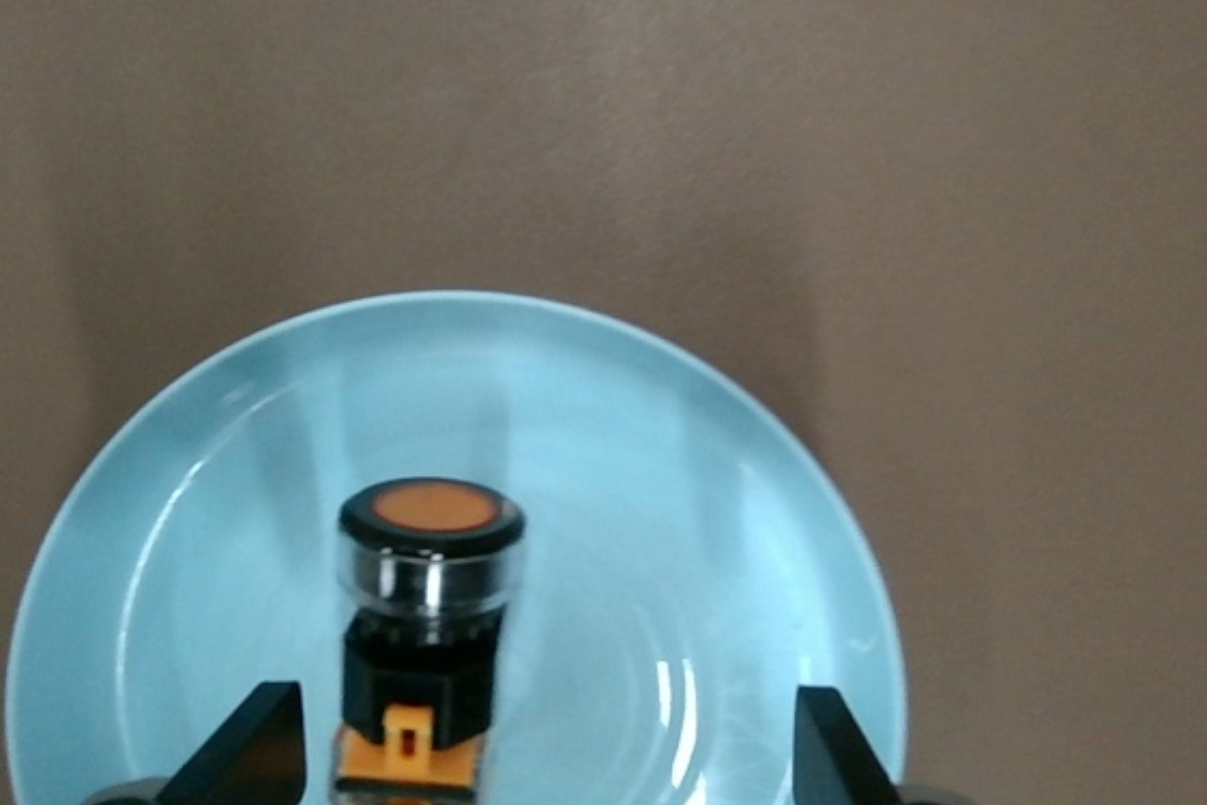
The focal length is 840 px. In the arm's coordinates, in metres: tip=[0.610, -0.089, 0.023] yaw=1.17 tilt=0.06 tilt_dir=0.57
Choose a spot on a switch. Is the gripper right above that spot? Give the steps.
Switch: pixel (424, 645)
Going straight down, the gripper lands at: (550, 676)
Error right in the image ≈ -0.022 m
Error up in the image ≈ 0.022 m
Image right, in the arm's axes = (cos(yaw), sin(yaw)) = (cos(1.17), sin(1.17)) = (0.390, 0.921)
Image up, in the arm's axes = (-sin(yaw), cos(yaw)) = (-0.921, 0.390)
Move = error right * image right + error up * image up = -0.022 * (0.390, 0.921) + 0.022 * (-0.921, 0.390) = (-0.029, -0.012) m
New position = tip + move = (0.610, -0.089) + (-0.029, -0.012) = (0.581, -0.101) m
Length of the move = sqrt((-0.029)^2 + (-0.012)^2) = 0.031 m
Lined up (within 0.02 m)? 0.031 >= 0.02, so no
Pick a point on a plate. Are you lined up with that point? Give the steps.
Plate: pixel (724, 537)
Going straight down, the gripper lands at: (550, 676)
Error right in the image ≈ 0.040 m
Error up in the image ≈ 0.032 m
Image right, in the arm's axes = (cos(yaw), sin(yaw)) = (cos(1.17), sin(1.17)) = (0.390, 0.921)
Image up, in the arm's axes = (-sin(yaw), cos(yaw)) = (-0.921, 0.390)
Move = error right * image right + error up * image up = 0.040 * (0.390, 0.921) + 0.032 * (-0.921, 0.390) = (-0.014, 0.049) m
New position = tip + move = (0.610, -0.089) + (-0.014, 0.049) = (0.596, -0.040) m
Length of the move = sqrt((-0.014)^2 + 0.049^2) = 0.051 m
Lined up (within 0.02 m)? 0.051 >= 0.02, so no
